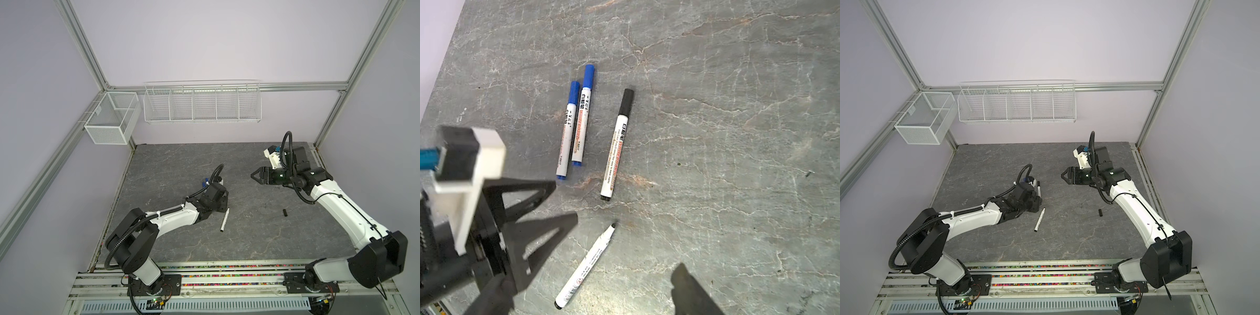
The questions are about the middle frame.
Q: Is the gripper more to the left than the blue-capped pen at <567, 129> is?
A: no
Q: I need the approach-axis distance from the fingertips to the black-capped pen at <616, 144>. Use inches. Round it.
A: approx. 10in
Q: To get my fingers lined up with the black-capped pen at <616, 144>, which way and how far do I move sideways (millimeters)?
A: 35mm to the right
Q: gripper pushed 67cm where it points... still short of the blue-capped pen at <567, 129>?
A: no
